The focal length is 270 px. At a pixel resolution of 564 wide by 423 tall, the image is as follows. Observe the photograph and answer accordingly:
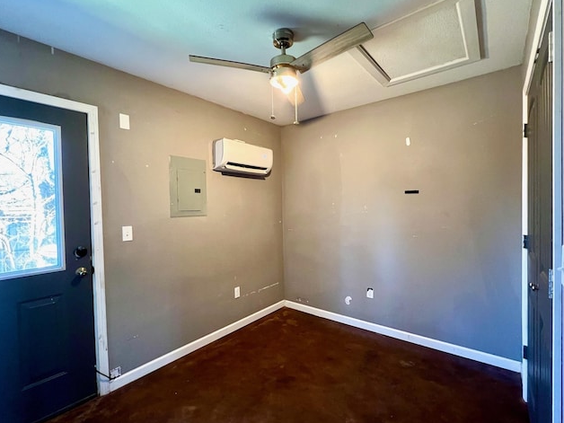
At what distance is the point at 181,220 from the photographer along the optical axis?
2.57m

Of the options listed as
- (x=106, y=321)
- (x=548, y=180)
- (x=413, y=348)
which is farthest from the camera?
(x=413, y=348)

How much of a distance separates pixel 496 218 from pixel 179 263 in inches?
111

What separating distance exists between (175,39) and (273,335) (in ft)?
9.16

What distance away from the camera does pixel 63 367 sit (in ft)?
6.14

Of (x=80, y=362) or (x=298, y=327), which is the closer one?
(x=80, y=362)

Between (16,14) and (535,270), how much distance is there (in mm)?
3222

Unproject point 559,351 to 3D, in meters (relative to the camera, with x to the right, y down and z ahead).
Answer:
(0.91, 0.46, 0.89)

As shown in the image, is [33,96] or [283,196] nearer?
[33,96]

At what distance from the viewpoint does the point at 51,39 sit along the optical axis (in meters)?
1.74

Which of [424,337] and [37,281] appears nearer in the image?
[37,281]

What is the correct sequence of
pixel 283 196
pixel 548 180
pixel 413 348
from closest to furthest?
pixel 548 180, pixel 413 348, pixel 283 196

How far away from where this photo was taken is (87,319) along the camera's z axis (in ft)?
6.49

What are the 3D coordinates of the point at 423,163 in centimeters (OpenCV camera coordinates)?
(137, -46, 263)

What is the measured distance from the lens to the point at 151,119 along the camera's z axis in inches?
92.0

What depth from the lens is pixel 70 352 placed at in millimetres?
1904

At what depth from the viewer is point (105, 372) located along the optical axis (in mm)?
2043

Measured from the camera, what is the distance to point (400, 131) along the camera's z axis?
2746 millimetres

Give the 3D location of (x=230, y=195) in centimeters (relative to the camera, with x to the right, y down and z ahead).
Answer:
(-58, -18, 304)

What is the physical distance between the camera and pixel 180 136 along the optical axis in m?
2.55

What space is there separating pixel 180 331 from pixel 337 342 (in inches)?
60.7

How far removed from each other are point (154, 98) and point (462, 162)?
9.14ft

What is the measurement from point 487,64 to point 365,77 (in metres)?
0.91
